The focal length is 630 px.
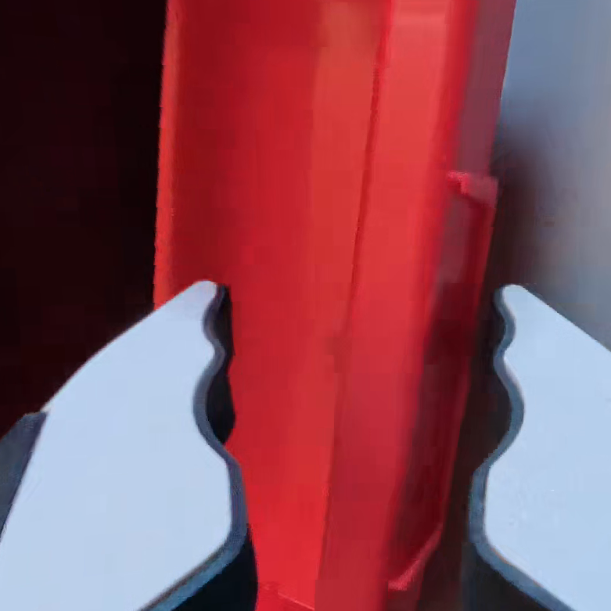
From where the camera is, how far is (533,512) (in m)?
0.07

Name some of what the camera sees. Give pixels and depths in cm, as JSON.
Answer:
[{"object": "black divider", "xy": [17, 112], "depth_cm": 14.3}]

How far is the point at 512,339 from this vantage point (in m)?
0.10

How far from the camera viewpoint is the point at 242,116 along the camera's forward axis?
6.78 inches

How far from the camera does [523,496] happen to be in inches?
2.96

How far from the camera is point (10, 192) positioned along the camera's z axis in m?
0.15

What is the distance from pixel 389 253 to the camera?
0.11 metres

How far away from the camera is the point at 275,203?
0.17 m
